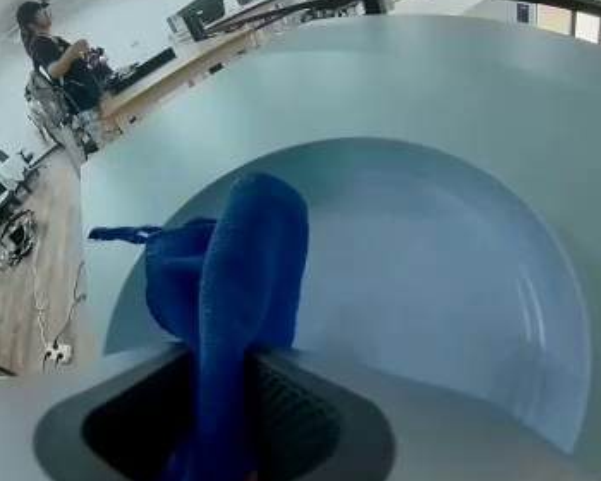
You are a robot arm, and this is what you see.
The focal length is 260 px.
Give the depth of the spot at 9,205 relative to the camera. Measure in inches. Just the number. 80
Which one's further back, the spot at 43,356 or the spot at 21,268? spot at 21,268
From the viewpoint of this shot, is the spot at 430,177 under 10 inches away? yes
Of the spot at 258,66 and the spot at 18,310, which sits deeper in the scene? spot at 18,310
